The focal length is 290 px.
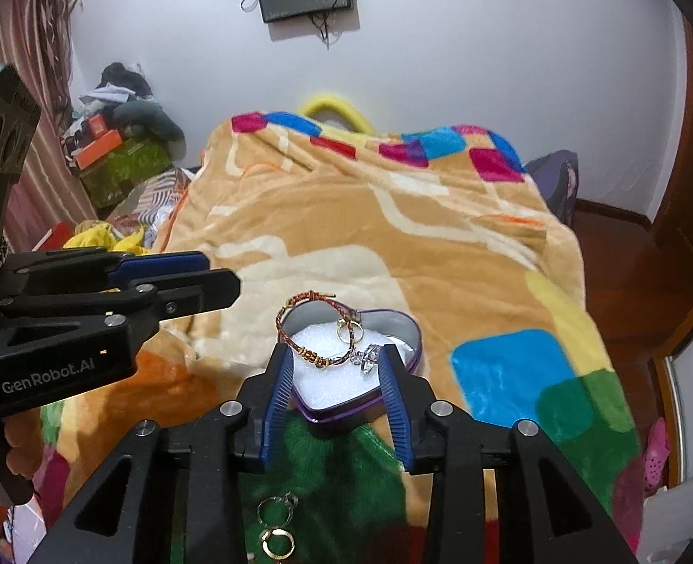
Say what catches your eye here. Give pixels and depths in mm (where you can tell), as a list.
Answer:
- gold ring (340,326)
- purple heart-shaped tin (408,342): 195 mm
- orange patterned blanket (389,233): 302 mm
- silver ring (367,359)

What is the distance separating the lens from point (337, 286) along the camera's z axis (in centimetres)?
27.6

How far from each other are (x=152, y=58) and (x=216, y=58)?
46.1cm

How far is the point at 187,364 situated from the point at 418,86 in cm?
134.7

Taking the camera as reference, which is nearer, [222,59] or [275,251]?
[275,251]

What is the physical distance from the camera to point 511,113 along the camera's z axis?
104.1 centimetres

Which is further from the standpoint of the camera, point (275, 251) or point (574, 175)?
point (574, 175)

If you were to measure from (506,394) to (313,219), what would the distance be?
0.838 ft

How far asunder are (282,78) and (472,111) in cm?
90.1

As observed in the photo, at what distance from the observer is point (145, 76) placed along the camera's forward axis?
109.4 centimetres

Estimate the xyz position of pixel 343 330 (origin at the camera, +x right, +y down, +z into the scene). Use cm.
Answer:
(-0.2, 3.7, 21.9)

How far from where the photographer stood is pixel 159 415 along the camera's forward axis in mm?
163

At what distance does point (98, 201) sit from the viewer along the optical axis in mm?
1261

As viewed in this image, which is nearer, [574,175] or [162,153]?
[574,175]

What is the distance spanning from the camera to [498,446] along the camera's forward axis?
0.07m

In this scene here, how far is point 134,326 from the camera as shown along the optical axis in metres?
0.07

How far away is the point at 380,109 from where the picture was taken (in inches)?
46.60

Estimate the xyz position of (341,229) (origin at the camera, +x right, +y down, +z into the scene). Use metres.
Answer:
(-0.005, -0.055, 0.307)
